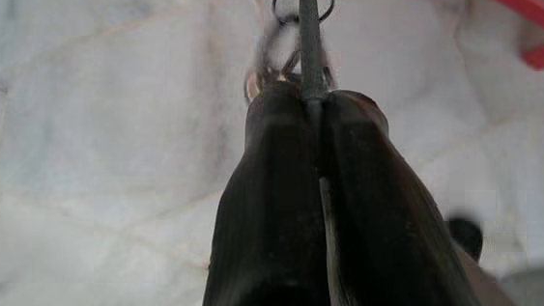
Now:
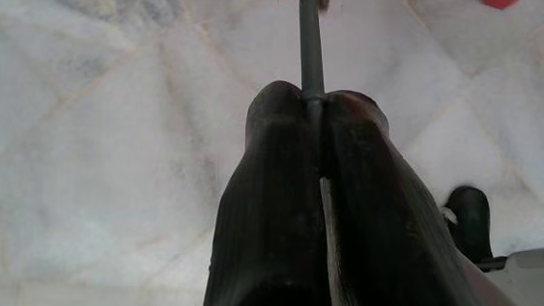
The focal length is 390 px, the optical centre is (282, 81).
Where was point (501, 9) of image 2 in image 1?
[536, 70]
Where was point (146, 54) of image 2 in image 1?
[195, 10]
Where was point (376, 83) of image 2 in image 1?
[403, 103]
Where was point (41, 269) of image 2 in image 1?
[27, 185]
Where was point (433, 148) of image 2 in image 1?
[440, 180]
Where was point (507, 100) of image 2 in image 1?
[521, 156]
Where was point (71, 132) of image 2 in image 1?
[100, 62]
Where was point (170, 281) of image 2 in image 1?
[150, 235]
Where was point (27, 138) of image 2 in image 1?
[57, 55]
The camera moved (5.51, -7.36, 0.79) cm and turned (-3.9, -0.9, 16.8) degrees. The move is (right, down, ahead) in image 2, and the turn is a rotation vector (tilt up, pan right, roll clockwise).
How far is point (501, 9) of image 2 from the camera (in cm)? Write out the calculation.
Same point in image 1: (536, 70)
Lens distortion: small
Corrected for the turn = (536, 70) rotated by (3.9, 0.9, -16.8) degrees = (529, -32)
Disparity in y = -32 - 9 = -41 px
Pixels from centre = -32 - 81 = -113 px
Depth = (focal length · move down - pixels from centre · move ahead) / disparity = (390 · (-7.36) - (-113) · 0.79) / (-41) = (-2870.4 - (-89.27)) / (-41) = -2781.13 / (-41) = 67.8 cm
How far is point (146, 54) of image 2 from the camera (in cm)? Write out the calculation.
Same point in image 1: (195, 10)
Lens distortion: small
Corrected for the turn = (195, 10) rotated by (3.9, 0.9, -16.8) degrees = (179, 11)
Disparity in y = 11 - 54 = -43 px
Pixels from centre = 11 - 81 = -70 px
Depth = (focal length · move down - pixels from centre · move ahead) / disparity = (390 · (-7.36) - (-70) · 0.79) / (-43) = (-2870.4 - (-55.3)) / (-43) = -2815.1 / (-43) = 65.5 cm
